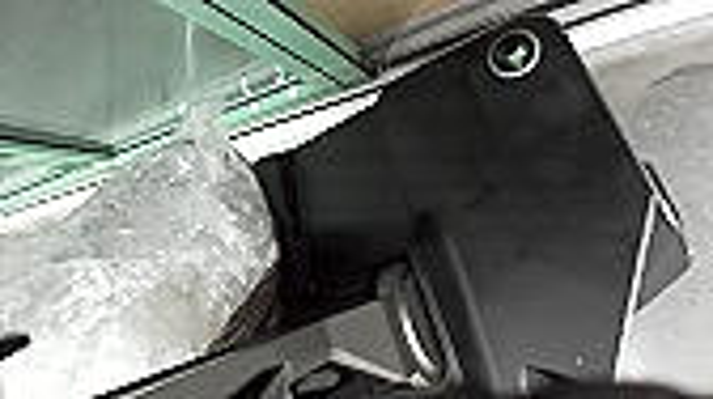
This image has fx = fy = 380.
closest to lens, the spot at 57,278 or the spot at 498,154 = the spot at 57,278
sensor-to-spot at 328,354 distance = 11.9 inches
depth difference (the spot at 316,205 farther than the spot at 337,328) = 10.1 inches
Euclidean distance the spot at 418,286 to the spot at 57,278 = 13.1 inches
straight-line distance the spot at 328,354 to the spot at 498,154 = 10.9 inches
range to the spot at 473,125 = 17.4 inches
